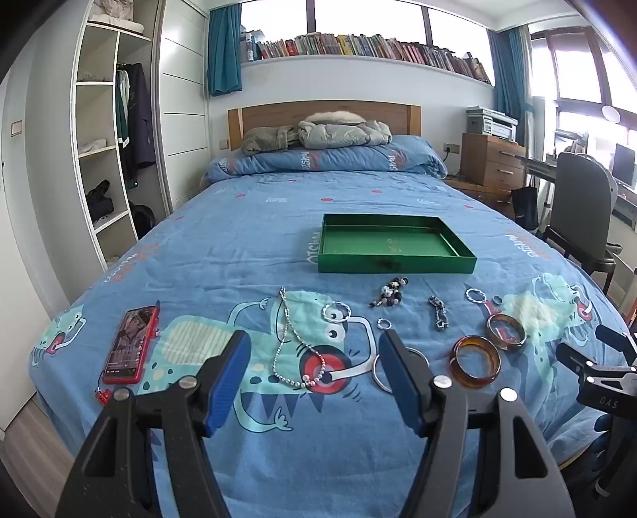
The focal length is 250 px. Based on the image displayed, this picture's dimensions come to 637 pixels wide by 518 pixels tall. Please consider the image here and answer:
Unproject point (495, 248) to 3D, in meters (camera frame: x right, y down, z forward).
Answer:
(0.454, -0.051, 0.491)

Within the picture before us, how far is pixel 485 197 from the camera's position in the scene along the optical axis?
5.107 ft

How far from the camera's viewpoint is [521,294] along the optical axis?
0.328 meters

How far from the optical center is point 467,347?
26.6 centimetres

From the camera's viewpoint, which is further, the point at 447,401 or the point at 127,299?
the point at 127,299

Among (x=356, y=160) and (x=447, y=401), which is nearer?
(x=447, y=401)

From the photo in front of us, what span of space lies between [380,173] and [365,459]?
55.84 inches

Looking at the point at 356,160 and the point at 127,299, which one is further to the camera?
the point at 356,160

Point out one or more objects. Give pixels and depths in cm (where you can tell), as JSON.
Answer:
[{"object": "silver bangle", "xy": [381, 378]}, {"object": "beaded bracelet", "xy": [390, 295]}, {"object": "wardrobe", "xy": [107, 159]}, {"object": "red phone", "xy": [129, 345], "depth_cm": 28.4}, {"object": "green tray", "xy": [398, 265], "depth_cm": 40.3}, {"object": "pearl necklace", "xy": [287, 342]}]

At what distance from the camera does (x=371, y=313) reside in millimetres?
339

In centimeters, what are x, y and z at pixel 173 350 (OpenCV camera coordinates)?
(-19.9, 11.6, 28.8)

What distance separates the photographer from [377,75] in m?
1.473

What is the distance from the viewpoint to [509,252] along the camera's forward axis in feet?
1.548

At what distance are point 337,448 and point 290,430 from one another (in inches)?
1.98

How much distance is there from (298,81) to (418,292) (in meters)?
1.942

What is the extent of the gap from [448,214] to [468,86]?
6.124 feet

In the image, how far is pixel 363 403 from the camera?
8.91 inches

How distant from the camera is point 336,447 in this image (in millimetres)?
190
